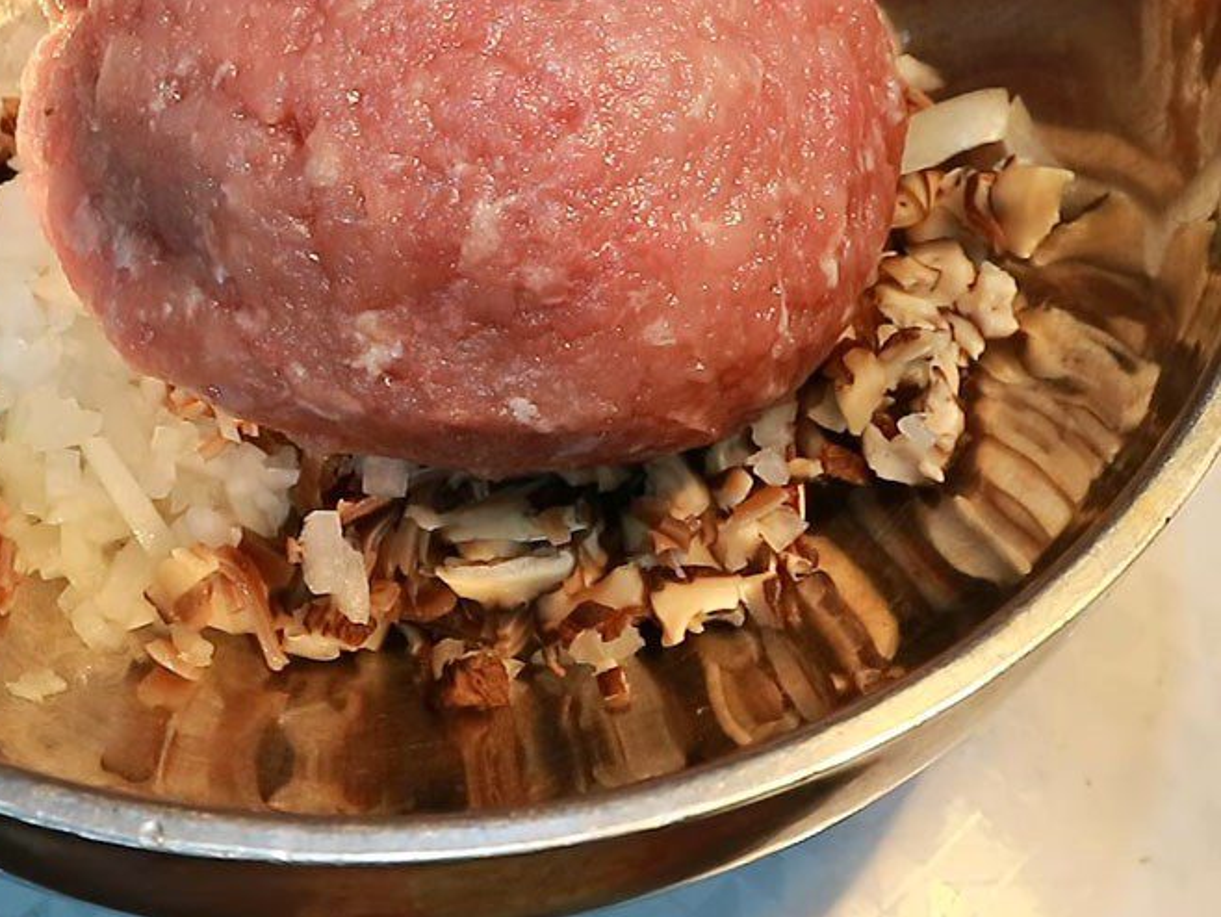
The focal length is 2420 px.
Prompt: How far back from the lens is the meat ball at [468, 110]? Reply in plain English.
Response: Somewhere near 28.1cm.

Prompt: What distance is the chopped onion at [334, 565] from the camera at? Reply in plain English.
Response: 30.4cm, roughly.

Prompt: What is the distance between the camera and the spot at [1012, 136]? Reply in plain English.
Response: Its depth is about 33.2cm.

